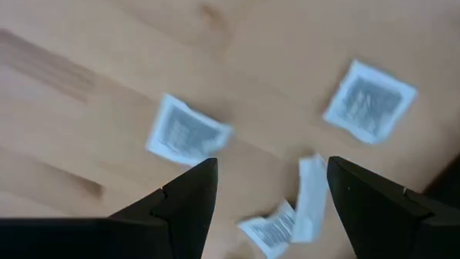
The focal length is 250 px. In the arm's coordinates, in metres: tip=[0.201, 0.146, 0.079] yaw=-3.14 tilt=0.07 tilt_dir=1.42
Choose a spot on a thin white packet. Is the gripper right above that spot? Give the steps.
Thin white packet: pixel (270, 230)
Going straight down, the gripper lands at: (262, 98)
Error right in the picture ≈ 0.011 m
Error up in the picture ≈ -0.132 m
Picture right, in the arm's axes = (cos(yaw), sin(yaw)) = (cos(-3.14), sin(-3.14)) = (-1.000, -0.002)
Picture up, in the arm's axes = (-sin(yaw), cos(yaw)) = (0.002, -1.000)
Move = error right · picture right + error up · picture up = 0.011 · (-1.000, -0.002) + (-0.132) · (0.002, -1.000) = (-0.011, 0.132) m
New position = tip + move = (0.201, 0.146) + (-0.011, 0.132) = (0.190, 0.278) m
Length of the move = √((-0.011)² + 0.132²) = 0.132 m
Lined up (within 0.02 m)? 0.132 ≥ 0.02, so no
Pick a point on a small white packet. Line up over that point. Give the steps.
Small white packet: pixel (189, 136)
Going straight down, the gripper lands at: (262, 98)
Error right in the picture ≈ -0.056 m
Error up in the picture ≈ -0.027 m
Picture right, in the arm's axes = (cos(yaw), sin(yaw)) = (cos(-3.14), sin(-3.14)) = (-1.000, -0.002)
Picture up, in the arm's axes = (-sin(yaw), cos(yaw)) = (0.002, -1.000)
Move = error right · picture right + error up · picture up = -0.056 · (-1.000, -0.002) + (-0.027) · (0.002, -1.000) = (0.056, 0.027) m
New position = tip + move = (0.201, 0.146) + (0.056, 0.027) = (0.257, 0.173) m
Length of the move = √(0.056² + 0.027²) = 0.062 m
Lined up before moving (within 0.02 m)? 0.062 ≥ 0.02, so no
